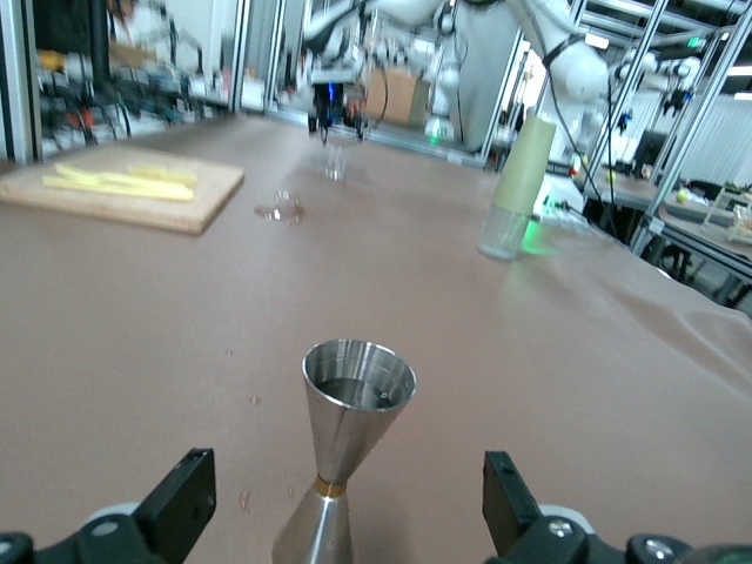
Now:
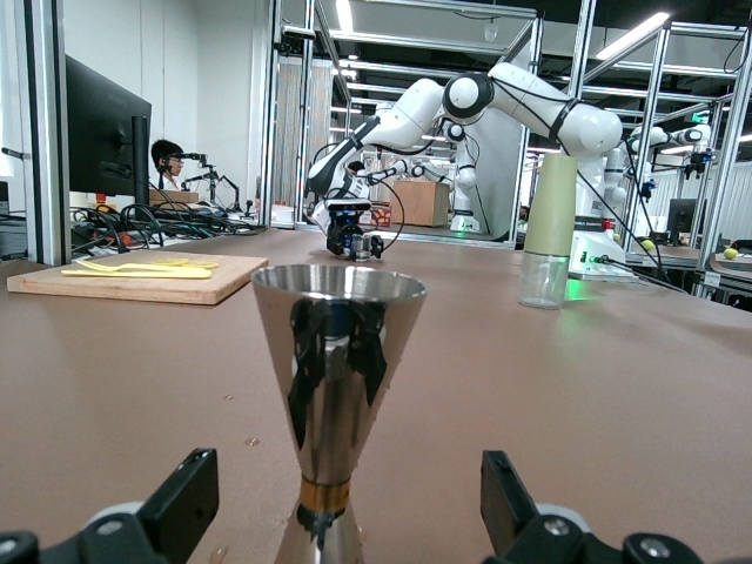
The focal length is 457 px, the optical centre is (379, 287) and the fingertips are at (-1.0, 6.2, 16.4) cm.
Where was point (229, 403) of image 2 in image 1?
[229, 359]
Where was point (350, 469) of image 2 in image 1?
[353, 470]
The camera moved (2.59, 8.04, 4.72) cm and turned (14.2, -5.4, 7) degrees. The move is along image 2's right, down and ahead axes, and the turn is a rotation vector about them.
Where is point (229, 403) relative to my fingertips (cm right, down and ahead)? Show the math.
In image 1: (229, 359)
Lens distortion: small
Without the rotation = (229, 359) rotated by (-14.2, 5.4, -7) degrees = (283, 495)
Parallax in y = 495 - 403 = 92 px
Pixels from centre = 495 - 287 = 208 px
Depth = (focal length * move down - pixels from centre * move ahead) / parallax = (457 * 8.04 - 208 * 4.72) / 92 = (3674.28 - 981.76) / 92 = 2692.52 / 92 = 29.3 cm
Right of the camera = (x - centre x) * depth / focal length = (229 - 379) * 29.3 / 457 = -9.6 cm
Down from the camera = (y - centre y) * depth / focal length = (403 - 287) * 29.3 / 457 = 7.4 cm
Offset = (right, down, depth) - fingertips = (-9.6, 7.4, 29.3) - (-1.0, 6.2, 16.4) = (-8.6, 1.2, 12.9) cm
Would closing now pinch that exact spot? no
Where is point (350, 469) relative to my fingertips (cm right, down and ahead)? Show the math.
In image 1: (353, 470)
Lens distortion: small
Without the rotation = (353, 470) rotated by (-14.2, 5.4, -7) degrees = (429, 619)
Parallax in y = 619 - 469 = 150 px
Pixels from centre = 619 - 287 = 332 px
Depth = (focal length * move down - pixels from centre * move ahead) / parallax = (457 * 8.04 - 332 * 4.72) / 150 = (3674.28 - 1567.04) / 150 = 2107.24 / 150 = 14.0 cm
Right of the camera = (x - centre x) * depth / focal length = (350 - 379) * 14.0 / 457 = -0.9 cm
Down from the camera = (y - centre y) * depth / focal length = (469 - 287) * 14.0 / 457 = 5.6 cm
Offset = (right, down, depth) - fingertips = (-0.9, 5.6, 14.0) - (-1.0, 6.2, 16.4) = (0.1, -0.6, -2.4) cm
Would closing now pinch that exact spot? yes
